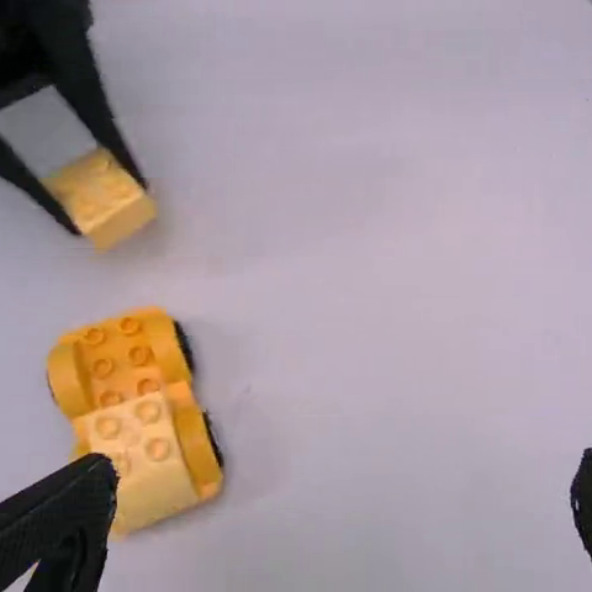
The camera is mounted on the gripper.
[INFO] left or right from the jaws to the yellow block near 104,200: left
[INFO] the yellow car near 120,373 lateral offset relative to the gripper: 10.4 centimetres to the left
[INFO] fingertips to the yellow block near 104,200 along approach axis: 14.7 centimetres
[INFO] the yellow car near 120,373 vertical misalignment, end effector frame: 5.2 centimetres down
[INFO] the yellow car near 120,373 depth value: 21.9 centimetres
